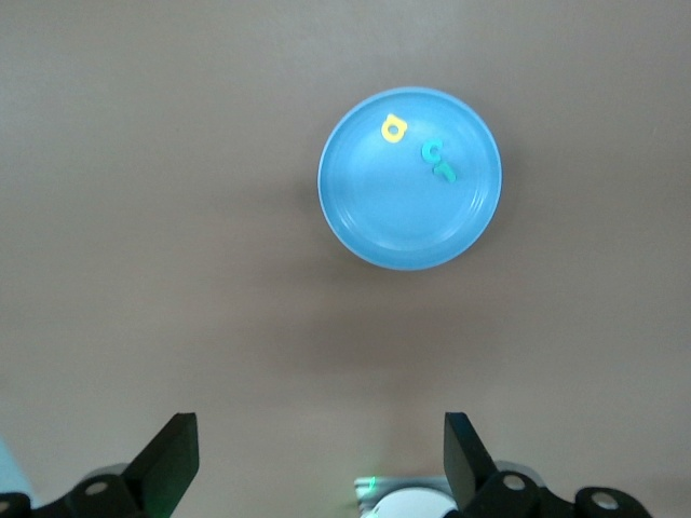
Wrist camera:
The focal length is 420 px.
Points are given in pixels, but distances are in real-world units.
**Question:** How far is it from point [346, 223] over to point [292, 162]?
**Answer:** 9.3 cm

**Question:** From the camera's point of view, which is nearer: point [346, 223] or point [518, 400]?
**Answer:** point [346, 223]

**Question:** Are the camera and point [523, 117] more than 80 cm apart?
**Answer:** no

